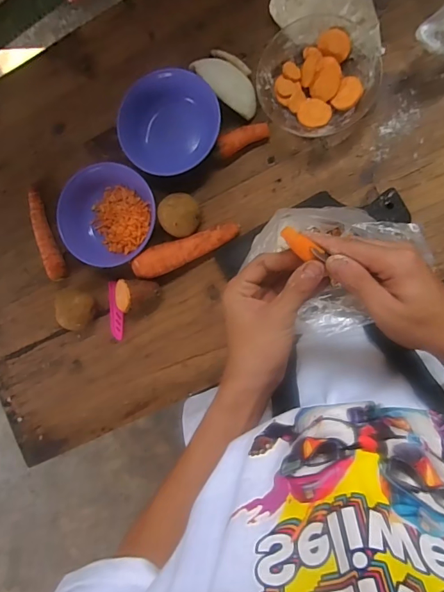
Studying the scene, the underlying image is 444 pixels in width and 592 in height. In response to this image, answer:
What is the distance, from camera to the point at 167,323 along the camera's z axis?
63.2cm

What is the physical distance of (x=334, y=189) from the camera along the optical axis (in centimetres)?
60.4

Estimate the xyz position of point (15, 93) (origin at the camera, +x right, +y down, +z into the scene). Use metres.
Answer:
(-0.354, -0.347, 0.706)

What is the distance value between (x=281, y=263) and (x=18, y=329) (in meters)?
0.506

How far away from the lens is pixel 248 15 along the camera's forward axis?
2.085 feet

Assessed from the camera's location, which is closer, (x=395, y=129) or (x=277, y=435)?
(x=277, y=435)

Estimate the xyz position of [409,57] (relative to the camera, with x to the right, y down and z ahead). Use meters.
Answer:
(0.272, -0.345, 0.596)

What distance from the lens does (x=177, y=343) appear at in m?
0.628

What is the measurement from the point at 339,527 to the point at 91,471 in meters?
1.601

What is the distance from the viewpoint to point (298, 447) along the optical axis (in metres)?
0.277

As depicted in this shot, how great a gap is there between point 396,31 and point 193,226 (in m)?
0.417

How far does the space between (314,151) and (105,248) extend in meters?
0.353

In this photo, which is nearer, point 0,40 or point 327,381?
point 327,381

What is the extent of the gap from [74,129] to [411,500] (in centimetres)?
68.8

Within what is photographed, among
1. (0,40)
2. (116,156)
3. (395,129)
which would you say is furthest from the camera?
(0,40)

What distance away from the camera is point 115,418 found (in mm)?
645

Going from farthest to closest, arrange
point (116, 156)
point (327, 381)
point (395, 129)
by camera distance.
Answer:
point (116, 156), point (395, 129), point (327, 381)

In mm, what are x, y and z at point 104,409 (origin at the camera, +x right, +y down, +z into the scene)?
(-185, 179, 647)

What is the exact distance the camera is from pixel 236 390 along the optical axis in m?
0.341

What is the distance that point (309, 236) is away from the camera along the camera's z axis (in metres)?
0.337

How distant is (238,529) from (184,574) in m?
0.041

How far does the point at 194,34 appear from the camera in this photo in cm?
65.7

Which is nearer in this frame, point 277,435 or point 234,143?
point 277,435
